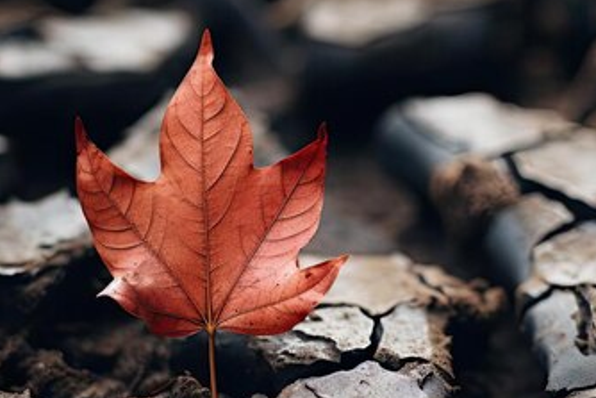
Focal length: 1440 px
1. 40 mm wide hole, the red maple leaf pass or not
No.
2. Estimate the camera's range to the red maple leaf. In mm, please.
412 mm.
